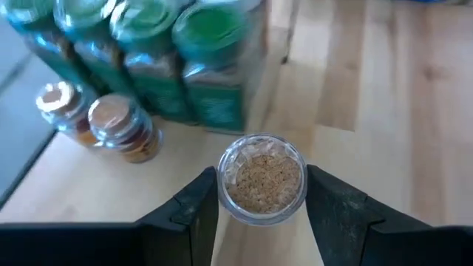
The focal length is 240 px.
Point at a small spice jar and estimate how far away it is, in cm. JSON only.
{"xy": [127, 133], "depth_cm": 17.6}
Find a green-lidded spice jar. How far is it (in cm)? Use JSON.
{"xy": [142, 21], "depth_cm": 14.2}
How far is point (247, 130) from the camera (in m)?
0.226
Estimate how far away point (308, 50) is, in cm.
32.6
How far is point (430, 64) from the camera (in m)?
0.302
